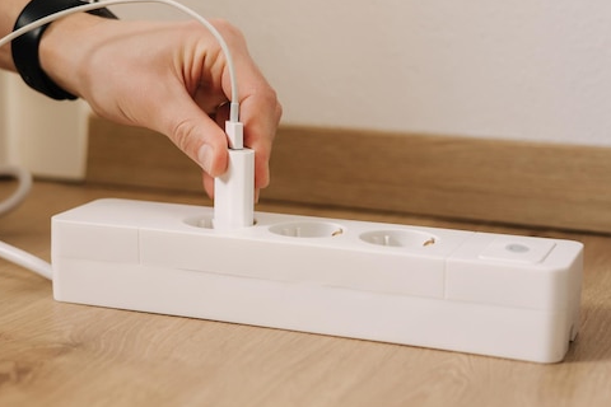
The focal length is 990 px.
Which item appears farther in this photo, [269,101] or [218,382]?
[269,101]

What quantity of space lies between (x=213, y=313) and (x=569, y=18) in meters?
0.48

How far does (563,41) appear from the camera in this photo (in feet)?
3.06

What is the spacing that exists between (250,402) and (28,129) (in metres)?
0.72

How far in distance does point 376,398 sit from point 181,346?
0.44 ft

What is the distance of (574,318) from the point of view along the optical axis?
62 centimetres

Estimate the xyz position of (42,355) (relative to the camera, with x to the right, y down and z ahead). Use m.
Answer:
(-0.16, 0.09, 0.59)

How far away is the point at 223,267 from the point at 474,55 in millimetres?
441

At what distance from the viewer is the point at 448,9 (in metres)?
0.97

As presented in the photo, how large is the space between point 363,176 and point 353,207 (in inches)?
1.4

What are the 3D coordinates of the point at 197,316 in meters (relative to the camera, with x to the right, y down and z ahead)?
(-0.07, 0.07, 0.65)

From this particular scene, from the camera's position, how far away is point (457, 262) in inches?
22.8

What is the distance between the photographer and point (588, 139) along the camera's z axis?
3.11ft

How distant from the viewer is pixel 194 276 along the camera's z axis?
2.11ft

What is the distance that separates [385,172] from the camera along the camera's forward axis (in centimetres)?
101

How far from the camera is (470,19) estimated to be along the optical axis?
961mm

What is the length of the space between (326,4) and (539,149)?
10.2 inches

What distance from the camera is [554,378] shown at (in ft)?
1.86

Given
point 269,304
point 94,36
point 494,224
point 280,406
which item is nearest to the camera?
point 280,406

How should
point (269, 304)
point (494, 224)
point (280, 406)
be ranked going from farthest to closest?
1. point (494, 224)
2. point (269, 304)
3. point (280, 406)

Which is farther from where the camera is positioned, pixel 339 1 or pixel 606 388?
pixel 339 1

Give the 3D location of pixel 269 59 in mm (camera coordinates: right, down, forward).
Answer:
(-38, -152, 1044)
